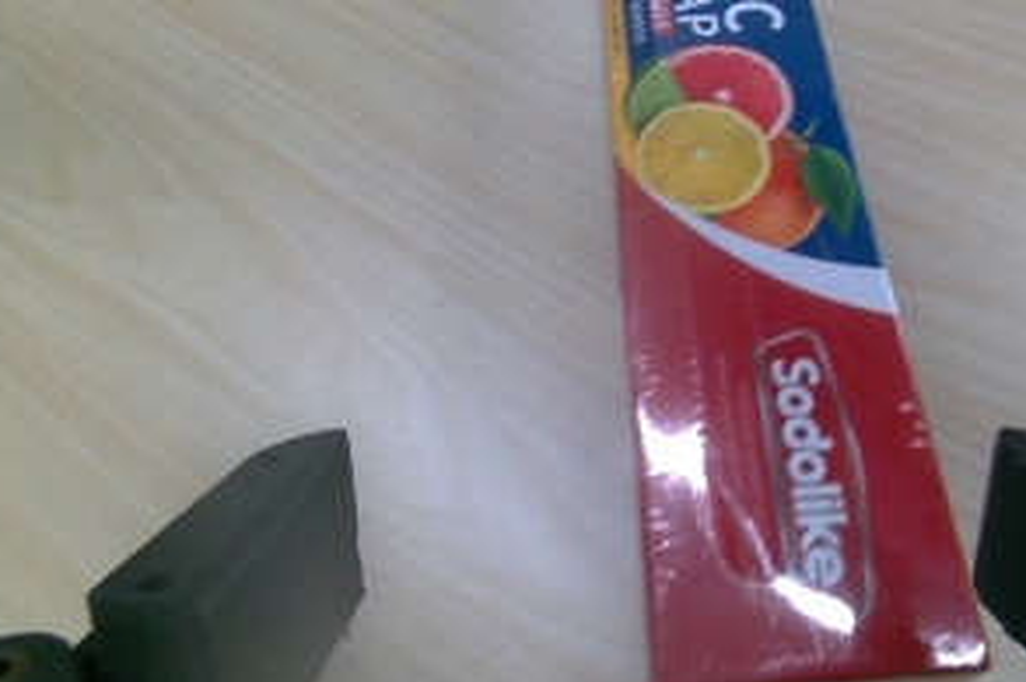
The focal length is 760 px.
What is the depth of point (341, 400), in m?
0.201
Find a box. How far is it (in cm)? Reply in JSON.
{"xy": [807, 582], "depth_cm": 12.1}
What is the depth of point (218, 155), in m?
0.248
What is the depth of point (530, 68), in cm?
25.2
